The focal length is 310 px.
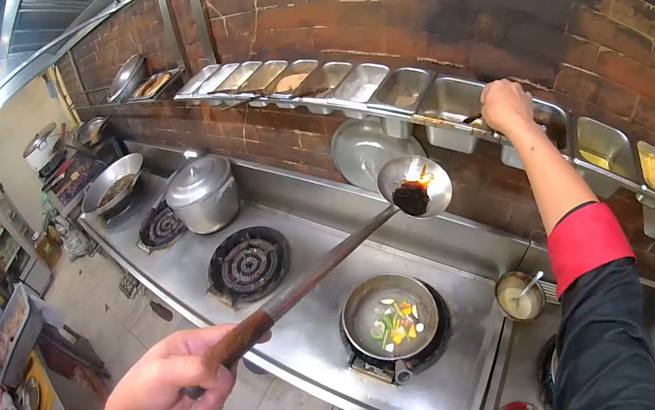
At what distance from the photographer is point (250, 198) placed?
1.447 metres

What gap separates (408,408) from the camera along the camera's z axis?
69.1 cm

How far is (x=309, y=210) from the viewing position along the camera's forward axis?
1.299 meters

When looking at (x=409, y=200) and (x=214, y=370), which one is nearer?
(x=214, y=370)

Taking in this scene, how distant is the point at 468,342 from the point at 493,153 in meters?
0.566

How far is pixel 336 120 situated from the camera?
39.12 inches

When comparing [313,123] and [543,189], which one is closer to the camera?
[543,189]

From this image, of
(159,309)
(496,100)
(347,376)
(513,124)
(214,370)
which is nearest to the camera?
(214,370)

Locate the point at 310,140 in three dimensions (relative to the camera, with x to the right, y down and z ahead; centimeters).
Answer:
(-6.5, -22.8, 109.8)

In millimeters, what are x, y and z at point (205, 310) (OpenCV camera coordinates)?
(-447, 354, 1003)

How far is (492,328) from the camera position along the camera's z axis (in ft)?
2.642

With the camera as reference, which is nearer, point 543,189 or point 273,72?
point 543,189

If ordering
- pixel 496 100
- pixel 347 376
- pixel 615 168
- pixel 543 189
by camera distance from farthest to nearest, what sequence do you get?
1. pixel 347 376
2. pixel 615 168
3. pixel 496 100
4. pixel 543 189

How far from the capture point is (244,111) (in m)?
1.156

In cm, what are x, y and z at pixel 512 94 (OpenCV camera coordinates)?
(27.8, -18.4, 40.4)

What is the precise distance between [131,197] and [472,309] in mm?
1863

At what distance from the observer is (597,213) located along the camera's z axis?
25.0 centimetres

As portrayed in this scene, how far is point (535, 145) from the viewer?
34.5cm

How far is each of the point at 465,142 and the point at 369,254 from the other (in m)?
0.590

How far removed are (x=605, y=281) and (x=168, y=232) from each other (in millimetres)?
1592

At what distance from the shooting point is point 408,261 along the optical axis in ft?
3.421

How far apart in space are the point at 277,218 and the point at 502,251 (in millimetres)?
897

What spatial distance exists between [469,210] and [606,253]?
26.35 inches
